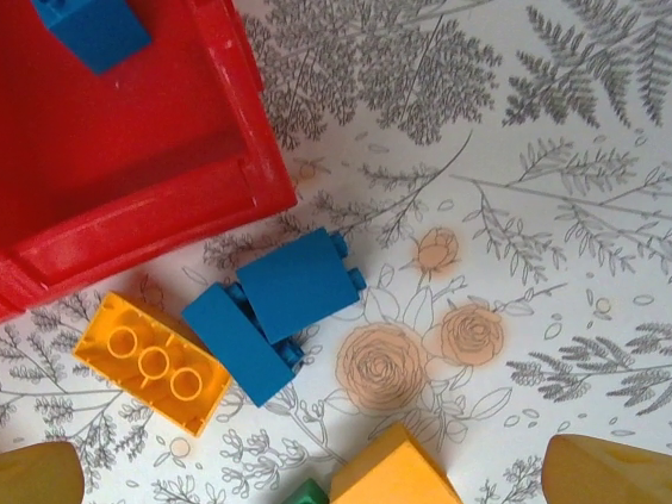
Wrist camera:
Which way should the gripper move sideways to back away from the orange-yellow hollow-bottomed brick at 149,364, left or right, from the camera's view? right
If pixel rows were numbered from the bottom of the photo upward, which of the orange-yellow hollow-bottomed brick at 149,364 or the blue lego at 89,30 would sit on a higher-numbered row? the blue lego
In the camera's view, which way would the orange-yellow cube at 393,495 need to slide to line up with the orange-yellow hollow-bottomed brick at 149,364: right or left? left
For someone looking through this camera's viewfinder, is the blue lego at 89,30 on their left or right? left
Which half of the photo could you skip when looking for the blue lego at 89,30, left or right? right
